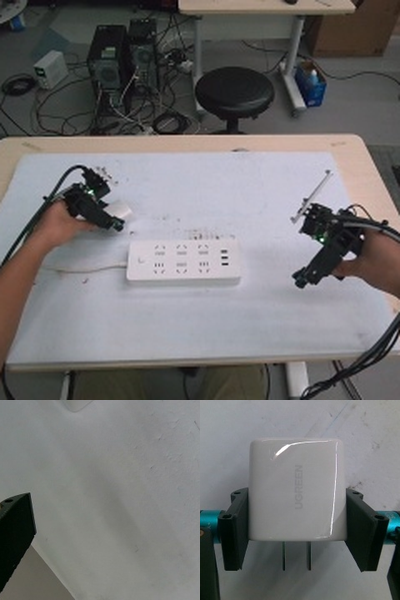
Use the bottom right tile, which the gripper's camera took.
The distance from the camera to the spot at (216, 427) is 124 millimetres.
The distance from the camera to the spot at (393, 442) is 139 millimetres.
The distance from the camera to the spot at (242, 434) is 126 millimetres.
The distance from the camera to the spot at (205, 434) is 122 millimetres.
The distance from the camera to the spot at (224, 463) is 121 millimetres.
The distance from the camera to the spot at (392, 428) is 141 millimetres.
